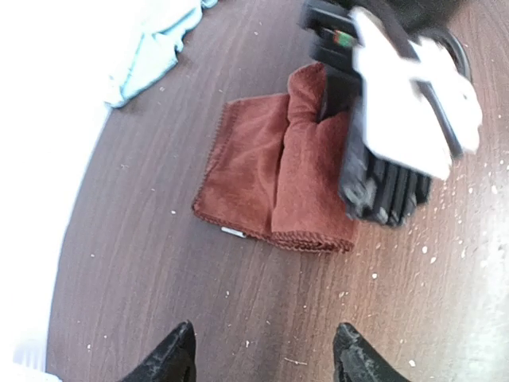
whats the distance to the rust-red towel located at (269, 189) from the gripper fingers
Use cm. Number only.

14.9

